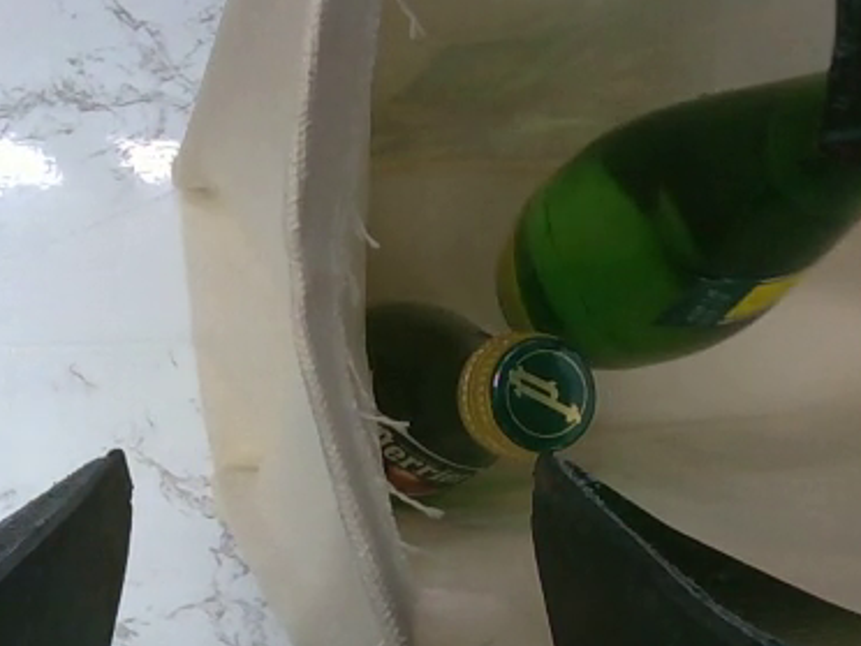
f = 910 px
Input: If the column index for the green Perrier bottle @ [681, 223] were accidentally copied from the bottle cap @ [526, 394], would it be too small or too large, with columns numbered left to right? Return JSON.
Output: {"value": "too small"}
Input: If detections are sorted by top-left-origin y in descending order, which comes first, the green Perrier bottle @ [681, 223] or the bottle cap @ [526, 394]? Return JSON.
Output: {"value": "the bottle cap"}
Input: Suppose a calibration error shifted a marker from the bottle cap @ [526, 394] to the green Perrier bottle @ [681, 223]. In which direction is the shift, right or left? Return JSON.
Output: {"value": "right"}
